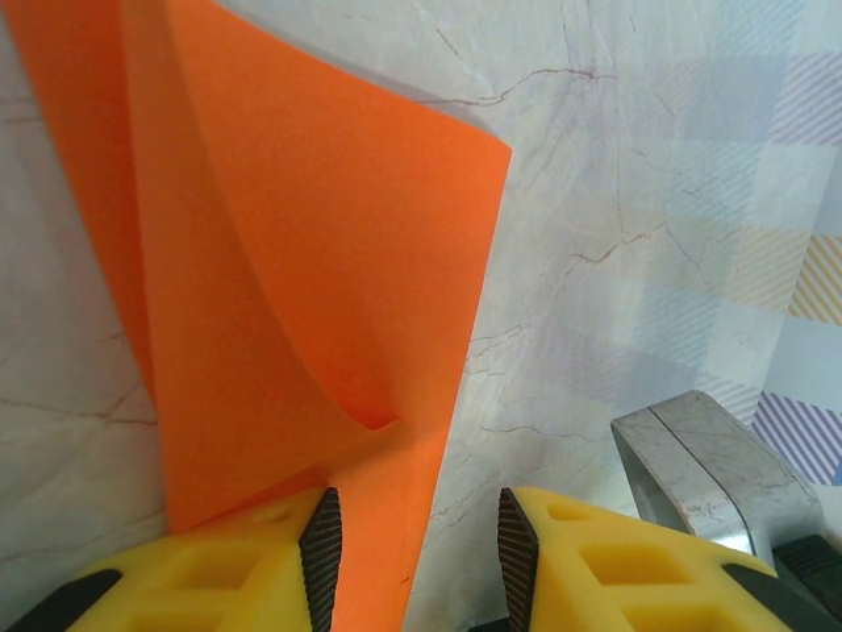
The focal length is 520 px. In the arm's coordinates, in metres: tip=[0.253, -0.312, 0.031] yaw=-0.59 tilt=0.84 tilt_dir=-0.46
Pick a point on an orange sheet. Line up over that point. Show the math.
Orange sheet: at (311, 211)
Spot straight below the gripper: (377, 488)
Error right in the image ~ -0.010 m
Error up in the image ~ 0.054 m
Image right, in the arm's axes = (cos(yaw), sin(yaw)) = (cos(-0.59), sin(-0.59)) = (0.831, -0.556)
Image up, in the arm's axes = (-sin(yaw), cos(yaw)) = (0.556, 0.831)
Move = error right * image right + error up * image up = -0.010 * (0.831, -0.556) + 0.054 * (0.556, 0.831) = (0.022, 0.050) m
Goal = tip + move = (0.253, -0.312) + (0.022, 0.050) = (0.275, -0.262) m
Distance to move = sqrt(0.022**2 + 0.050**2) = 0.055 m
Lined up already (within 0.02 m)? 0.055 >= 0.02, so no
